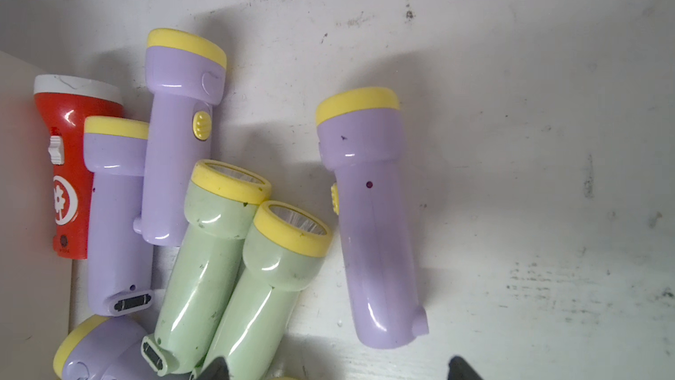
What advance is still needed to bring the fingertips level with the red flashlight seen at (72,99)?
13.8 cm
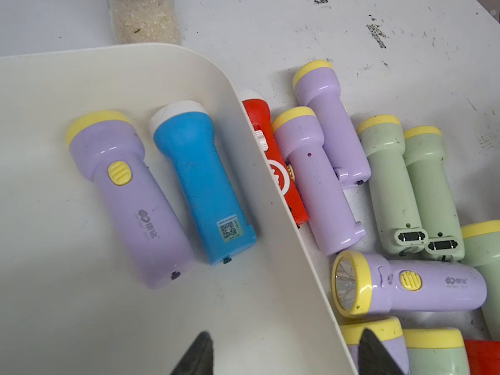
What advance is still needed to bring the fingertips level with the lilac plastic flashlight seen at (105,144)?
12.3 cm
